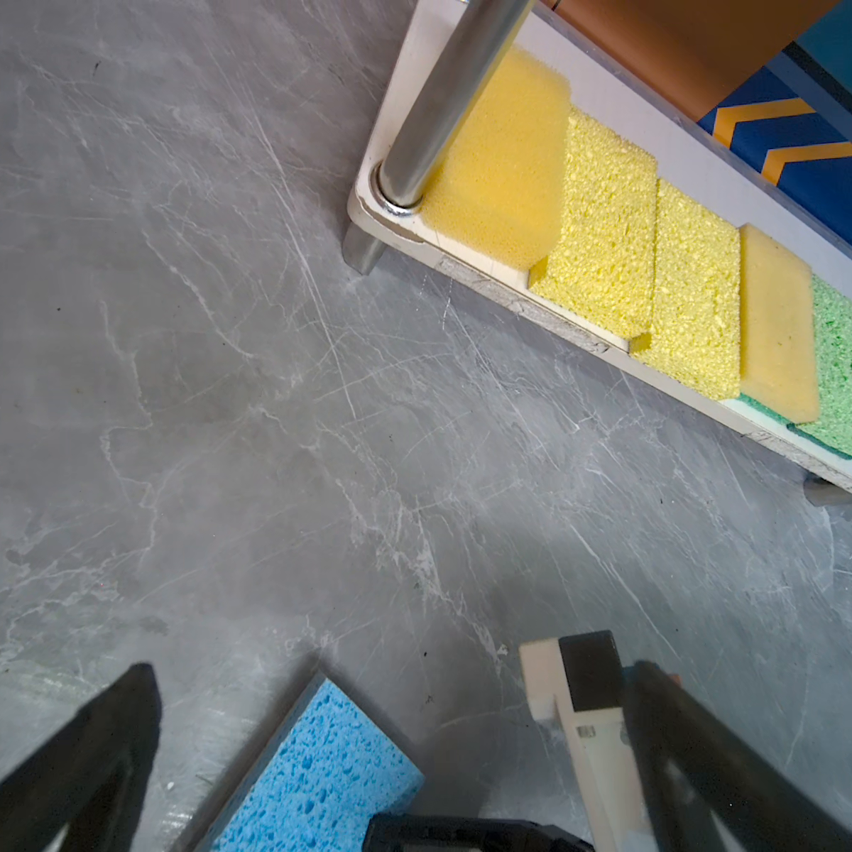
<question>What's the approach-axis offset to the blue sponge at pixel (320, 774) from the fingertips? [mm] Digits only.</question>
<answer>68</answer>
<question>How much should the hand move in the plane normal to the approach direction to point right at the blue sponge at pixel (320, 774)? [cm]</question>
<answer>left: 3.2, then down: 15.1</answer>
